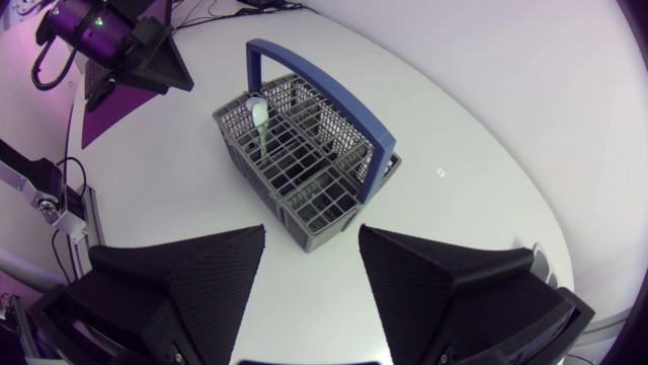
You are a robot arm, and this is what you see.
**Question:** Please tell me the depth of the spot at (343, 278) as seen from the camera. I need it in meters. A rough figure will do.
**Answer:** roughly 0.31 m

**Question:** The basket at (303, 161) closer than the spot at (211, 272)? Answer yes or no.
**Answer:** no

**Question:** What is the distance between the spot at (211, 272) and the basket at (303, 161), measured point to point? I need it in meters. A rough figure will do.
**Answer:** roughly 0.21 m

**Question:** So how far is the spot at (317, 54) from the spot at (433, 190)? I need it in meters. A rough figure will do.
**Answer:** roughly 0.46 m

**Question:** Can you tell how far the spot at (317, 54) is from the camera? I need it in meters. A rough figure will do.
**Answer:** roughly 0.59 m

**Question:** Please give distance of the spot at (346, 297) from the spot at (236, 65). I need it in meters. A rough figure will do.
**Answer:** roughly 0.58 m

